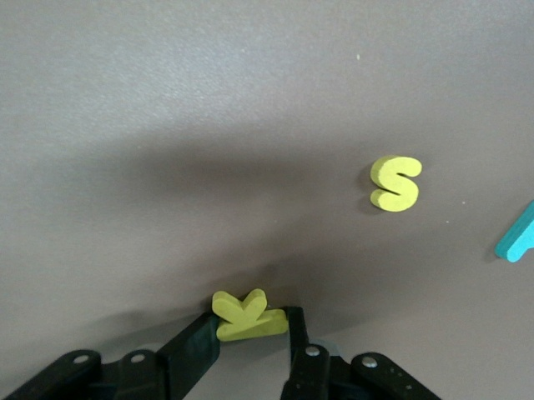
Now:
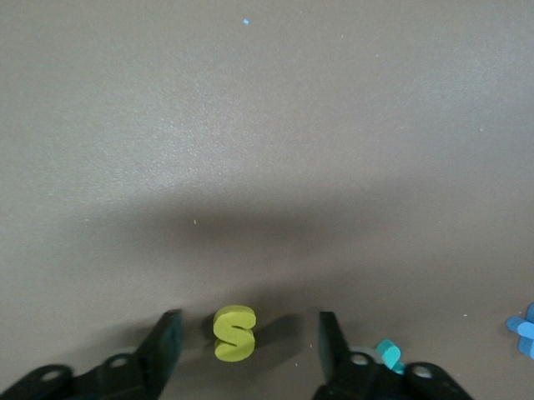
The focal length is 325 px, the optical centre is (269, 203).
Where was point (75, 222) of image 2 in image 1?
[230, 52]
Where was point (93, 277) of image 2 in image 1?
[249, 118]
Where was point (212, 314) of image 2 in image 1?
[370, 164]
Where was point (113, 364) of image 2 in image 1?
on the gripper
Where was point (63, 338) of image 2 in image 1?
[220, 186]
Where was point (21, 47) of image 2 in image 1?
out of view
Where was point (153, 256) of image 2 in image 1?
[313, 95]
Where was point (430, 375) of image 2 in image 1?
on the gripper
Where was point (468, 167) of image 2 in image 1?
out of view
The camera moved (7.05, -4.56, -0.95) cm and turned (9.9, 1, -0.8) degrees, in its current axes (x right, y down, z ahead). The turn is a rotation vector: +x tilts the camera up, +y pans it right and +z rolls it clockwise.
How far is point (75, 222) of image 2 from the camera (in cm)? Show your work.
Match in image 1: (230, 52)
Lens distortion: small
Corrected for the turn = (230, 52) rotated by (-9.9, -1, 0.8) degrees = (228, 115)
Disparity in x = 228 - 75 = 153 px
Pixels from centre = 228 - 269 = -41 px
Depth = (focal length * move right - pixels from centre * move ahead) / disparity = (325 * 7.05 - (-41) * (-0.95)) / 153 = (2291.25 - 38.95) / 153 = 2252.3 / 153 = 14.7 cm
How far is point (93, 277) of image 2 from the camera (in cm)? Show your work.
Match in image 1: (249, 118)
Lens distortion: small
Corrected for the turn = (249, 118) rotated by (-9.9, -1, 0.8) degrees = (245, 176)
Disparity in x = 245 - 93 = 152 px
Pixels from centre = 245 - 269 = -24 px
Depth = (focal length * move right - pixels from centre * move ahead) / disparity = (325 * 7.05 - (-24) * (-0.95)) / 152 = (2291.25 - 22.8) / 152 = 2268.45 / 152 = 14.9 cm
